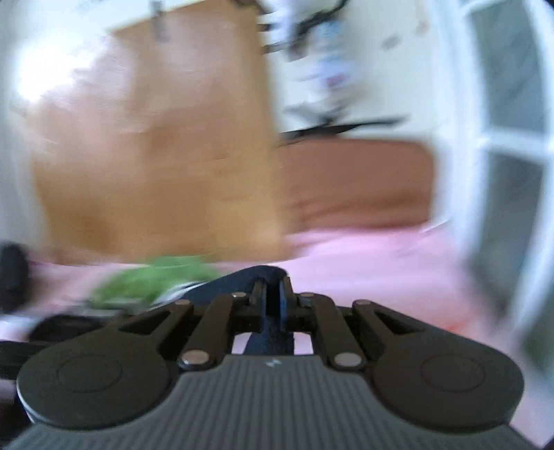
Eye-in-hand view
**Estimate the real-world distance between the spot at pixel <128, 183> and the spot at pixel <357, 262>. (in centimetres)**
47 cm

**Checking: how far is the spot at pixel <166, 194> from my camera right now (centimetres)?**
46 cm

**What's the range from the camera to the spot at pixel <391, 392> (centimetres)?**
4 cm

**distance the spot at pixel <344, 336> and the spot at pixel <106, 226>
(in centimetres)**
60 cm

